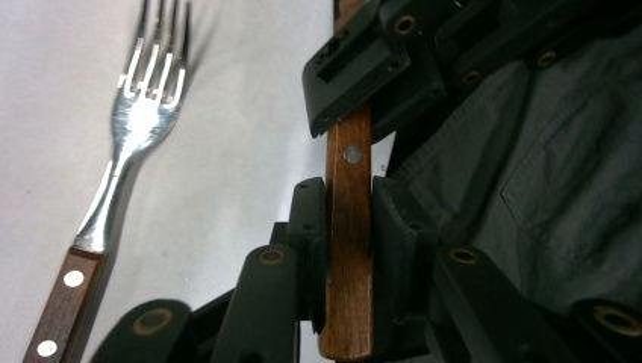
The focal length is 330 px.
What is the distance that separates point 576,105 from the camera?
0.237 meters

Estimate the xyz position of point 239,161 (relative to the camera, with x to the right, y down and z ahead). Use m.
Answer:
(-0.036, -0.009, 0.148)

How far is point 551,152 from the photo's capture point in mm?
233

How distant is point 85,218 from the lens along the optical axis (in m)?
0.133

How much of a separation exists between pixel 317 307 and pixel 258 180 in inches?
3.50

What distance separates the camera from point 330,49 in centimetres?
10.0

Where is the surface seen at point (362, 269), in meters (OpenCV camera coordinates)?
(0.011, 0.023, 0.086)

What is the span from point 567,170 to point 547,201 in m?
0.027

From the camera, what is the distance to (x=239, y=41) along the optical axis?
0.148 m

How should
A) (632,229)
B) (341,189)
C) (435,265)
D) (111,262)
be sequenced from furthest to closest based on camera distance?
1. (632,229)
2. (111,262)
3. (341,189)
4. (435,265)

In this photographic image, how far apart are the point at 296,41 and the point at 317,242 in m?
0.118

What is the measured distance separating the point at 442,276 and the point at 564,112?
24.3 cm

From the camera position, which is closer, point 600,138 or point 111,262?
point 111,262

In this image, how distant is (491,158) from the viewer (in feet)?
0.770

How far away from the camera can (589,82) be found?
9.45 inches

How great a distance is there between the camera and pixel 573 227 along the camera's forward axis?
0.227m

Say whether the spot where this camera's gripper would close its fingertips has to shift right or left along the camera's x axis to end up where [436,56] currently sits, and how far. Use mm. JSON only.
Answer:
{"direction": "right", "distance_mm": 27}

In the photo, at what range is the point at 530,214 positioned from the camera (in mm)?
230

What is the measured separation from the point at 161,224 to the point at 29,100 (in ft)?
0.229

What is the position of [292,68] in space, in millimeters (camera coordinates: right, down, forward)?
(-13, -53, 154)

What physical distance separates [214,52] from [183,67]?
0.049 ft

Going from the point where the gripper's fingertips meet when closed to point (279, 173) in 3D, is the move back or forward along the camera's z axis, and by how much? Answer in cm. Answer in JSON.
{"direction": "forward", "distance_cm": 3.9}

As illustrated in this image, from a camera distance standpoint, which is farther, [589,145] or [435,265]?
[589,145]

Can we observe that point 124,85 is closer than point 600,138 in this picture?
Yes

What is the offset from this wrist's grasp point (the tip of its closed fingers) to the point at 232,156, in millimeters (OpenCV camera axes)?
(-49, -19, 34)

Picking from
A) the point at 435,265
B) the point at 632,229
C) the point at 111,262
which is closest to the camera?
the point at 435,265

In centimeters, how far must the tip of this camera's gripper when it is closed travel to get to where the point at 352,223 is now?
2.5
